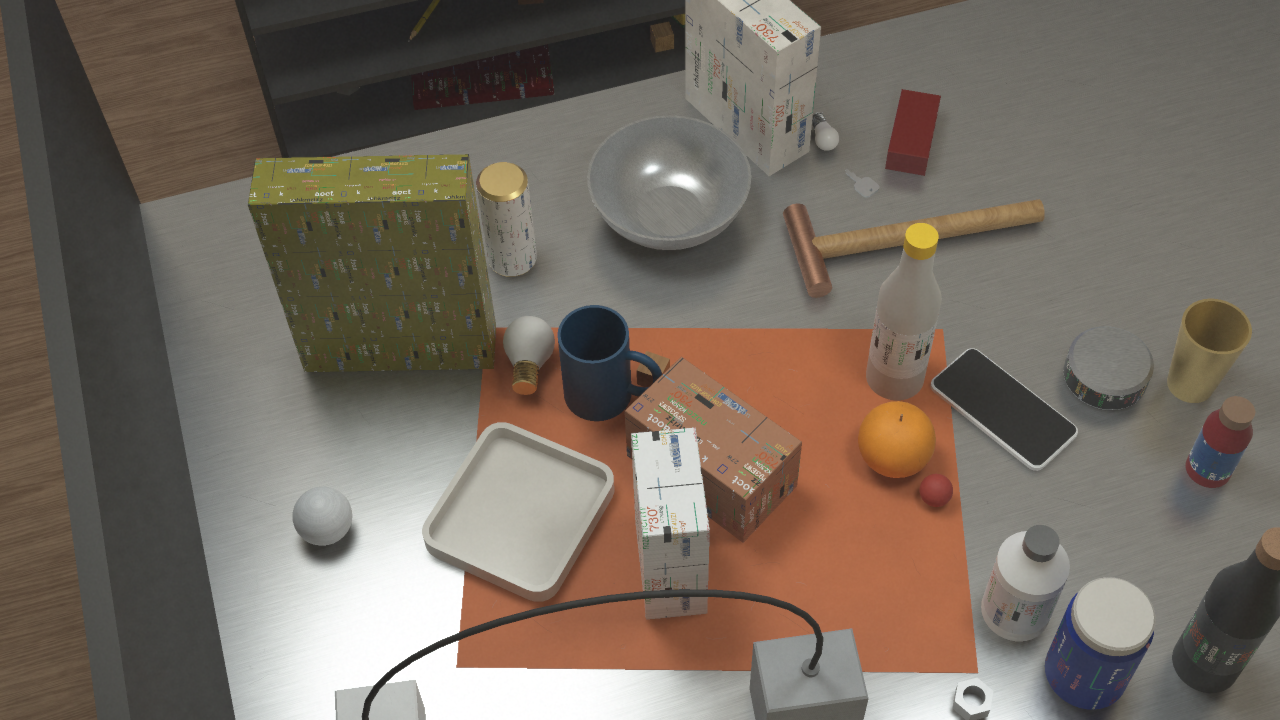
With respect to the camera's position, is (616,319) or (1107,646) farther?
(616,319)

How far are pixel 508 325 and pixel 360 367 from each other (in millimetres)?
161

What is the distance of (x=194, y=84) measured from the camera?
10.009 ft

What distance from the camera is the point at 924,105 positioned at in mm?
1867

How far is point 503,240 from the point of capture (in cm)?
172.5

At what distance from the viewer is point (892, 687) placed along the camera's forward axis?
4.938ft

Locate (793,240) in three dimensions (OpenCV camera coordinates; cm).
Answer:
(16.6, -12.9, 177.8)

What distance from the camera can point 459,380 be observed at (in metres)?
1.706

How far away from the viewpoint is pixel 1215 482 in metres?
1.607

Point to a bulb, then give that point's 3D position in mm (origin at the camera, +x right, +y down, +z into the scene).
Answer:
(824, 132), at (208, -256, 1854)

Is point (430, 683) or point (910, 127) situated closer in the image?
point (430, 683)

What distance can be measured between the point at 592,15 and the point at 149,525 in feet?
5.132

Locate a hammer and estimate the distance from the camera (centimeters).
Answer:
[890, 235], 177.2 centimeters

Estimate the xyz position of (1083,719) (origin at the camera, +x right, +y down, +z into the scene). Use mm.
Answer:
(400, 324, 1484)

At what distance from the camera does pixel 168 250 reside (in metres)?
1.812

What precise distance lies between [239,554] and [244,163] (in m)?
1.480

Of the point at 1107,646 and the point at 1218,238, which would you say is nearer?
the point at 1107,646

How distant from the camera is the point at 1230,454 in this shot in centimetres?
156.3

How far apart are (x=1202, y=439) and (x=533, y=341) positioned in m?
0.661
